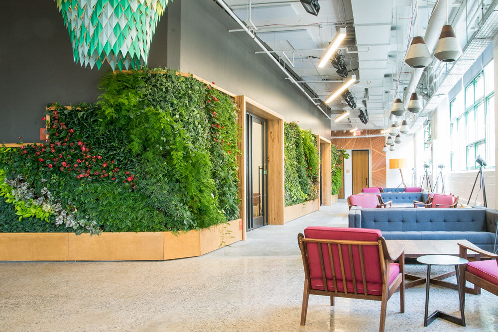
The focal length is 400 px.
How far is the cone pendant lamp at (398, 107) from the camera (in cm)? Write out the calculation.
Edge pixels: (398, 98), (398, 116)
True size ≈ 29.6 cm
Apparent size = 116 - 98 = 18 px
Depth = focal length · true size / apparent size = 400 · 29.6 / 18 = 657.8 cm
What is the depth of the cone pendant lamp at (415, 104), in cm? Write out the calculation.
Edge pixels: (414, 92), (414, 113)
True size ≈ 33.5 cm
Apparent size = 113 - 92 = 21 px
Depth = focal length · true size / apparent size = 400 · 33.5 / 21 = 638.1 cm
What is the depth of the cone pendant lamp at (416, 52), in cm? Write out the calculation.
Edge pixels: (418, 36), (418, 68)
True size ≈ 33.5 cm
Apparent size = 68 - 36 = 32 px
Depth = focal length · true size / apparent size = 400 · 33.5 / 32 = 418.8 cm
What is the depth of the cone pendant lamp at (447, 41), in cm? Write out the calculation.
Edge pixels: (447, 24), (447, 62)
True size ≈ 36.3 cm
Apparent size = 62 - 24 = 38 px
Depth = focal length · true size / apparent size = 400 · 36.3 / 38 = 382.1 cm
